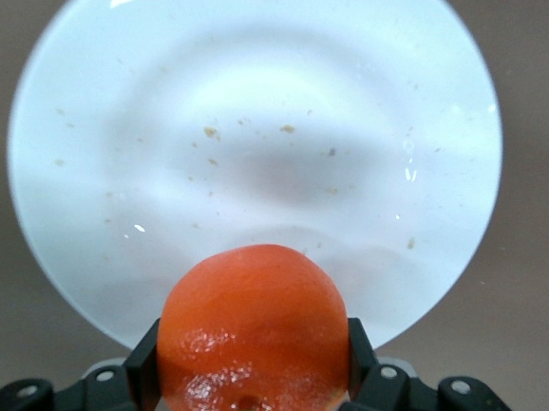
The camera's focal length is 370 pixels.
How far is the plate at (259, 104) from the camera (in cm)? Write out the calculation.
Actual size ≈ 22.9 cm
Edges: (8, 155), (501, 155)
Apparent size = 501 − 8 = 493 px
Depth = focal length × actual size ÷ apparent size = 370 × 22.9 ÷ 493 = 17.2 cm
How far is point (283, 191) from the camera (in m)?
0.19
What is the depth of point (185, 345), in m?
0.12
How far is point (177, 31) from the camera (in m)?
0.15
